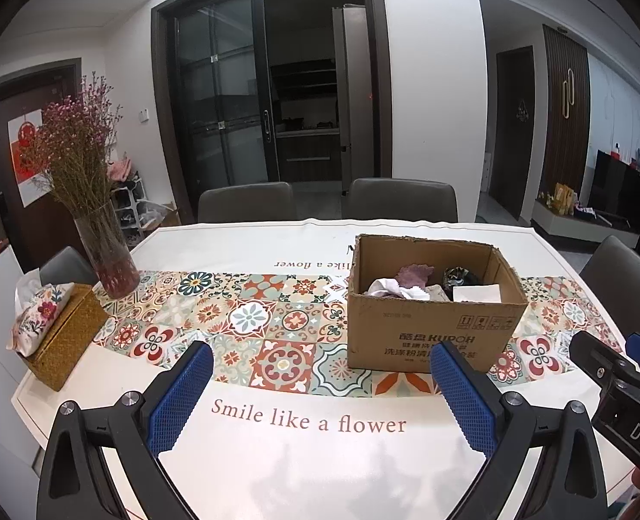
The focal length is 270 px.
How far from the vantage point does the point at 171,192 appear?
175.6cm

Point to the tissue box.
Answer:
(54, 332)

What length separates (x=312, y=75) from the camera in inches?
114.80

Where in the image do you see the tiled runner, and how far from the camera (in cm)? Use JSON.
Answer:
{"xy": [256, 319], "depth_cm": 48.5}

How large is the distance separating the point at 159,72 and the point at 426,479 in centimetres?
228.9

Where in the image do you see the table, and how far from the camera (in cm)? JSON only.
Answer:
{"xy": [282, 470], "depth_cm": 24.8}

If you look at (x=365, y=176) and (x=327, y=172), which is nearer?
(x=365, y=176)

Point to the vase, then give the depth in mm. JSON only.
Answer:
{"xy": [106, 250], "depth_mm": 508}

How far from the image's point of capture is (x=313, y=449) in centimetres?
27.3

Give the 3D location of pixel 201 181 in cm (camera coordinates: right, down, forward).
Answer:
(-91.5, -61.2, 185.0)

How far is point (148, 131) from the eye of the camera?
59.09 inches

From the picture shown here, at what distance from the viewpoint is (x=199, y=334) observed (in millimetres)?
455

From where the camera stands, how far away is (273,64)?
2.81 m

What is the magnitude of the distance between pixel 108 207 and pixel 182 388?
65.7cm

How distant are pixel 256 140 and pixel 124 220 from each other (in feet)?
4.07

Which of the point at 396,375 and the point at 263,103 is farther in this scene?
the point at 263,103

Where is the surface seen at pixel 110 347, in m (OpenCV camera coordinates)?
(-0.453, 0.185, 0.415)

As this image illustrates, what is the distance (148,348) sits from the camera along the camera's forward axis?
42.2 cm

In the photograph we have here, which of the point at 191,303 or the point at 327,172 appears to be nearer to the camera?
the point at 191,303

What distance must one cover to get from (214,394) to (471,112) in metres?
1.72

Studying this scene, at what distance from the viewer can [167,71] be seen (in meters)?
1.31
